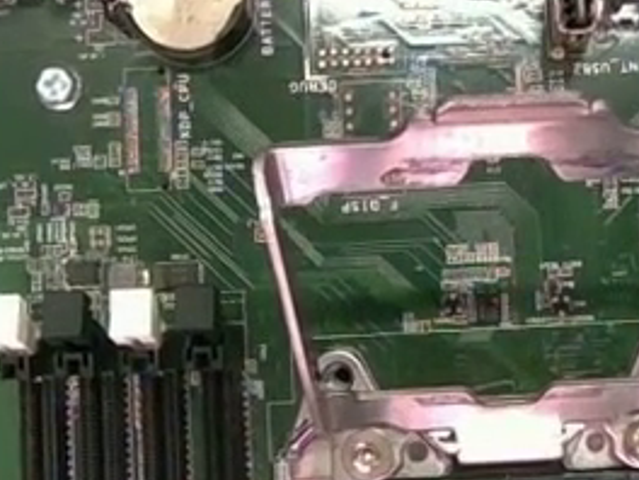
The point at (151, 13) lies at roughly 168 mm from the camera.
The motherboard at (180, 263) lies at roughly 170 mm from the camera.
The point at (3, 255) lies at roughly 175 mm from the camera.
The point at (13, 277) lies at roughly 174 mm from the camera.
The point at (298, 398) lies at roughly 166 mm from the camera.
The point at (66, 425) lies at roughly 167 mm from the camera.
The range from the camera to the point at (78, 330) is 153 mm.
